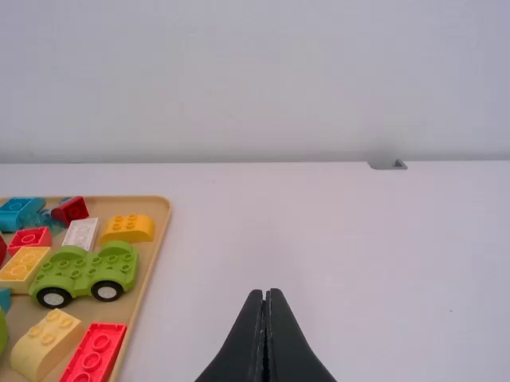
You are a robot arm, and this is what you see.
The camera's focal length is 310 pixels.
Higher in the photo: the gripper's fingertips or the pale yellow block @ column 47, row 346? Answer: In the photo, the gripper's fingertips appear higher than the pale yellow block @ column 47, row 346.
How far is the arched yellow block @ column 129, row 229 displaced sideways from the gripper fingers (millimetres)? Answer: Approximately 160 millimetres left.
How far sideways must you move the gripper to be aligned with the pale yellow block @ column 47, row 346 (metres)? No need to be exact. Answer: Best guess: 0.17 metres left.
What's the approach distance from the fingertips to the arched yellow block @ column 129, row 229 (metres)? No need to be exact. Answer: 0.25 metres more.
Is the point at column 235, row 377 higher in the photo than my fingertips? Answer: No.
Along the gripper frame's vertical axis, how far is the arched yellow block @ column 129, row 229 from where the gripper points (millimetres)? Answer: You'd move 131 millimetres down.
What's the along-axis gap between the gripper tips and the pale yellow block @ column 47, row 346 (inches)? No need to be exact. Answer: 4 inches.
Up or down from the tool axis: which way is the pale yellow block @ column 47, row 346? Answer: Shift down.
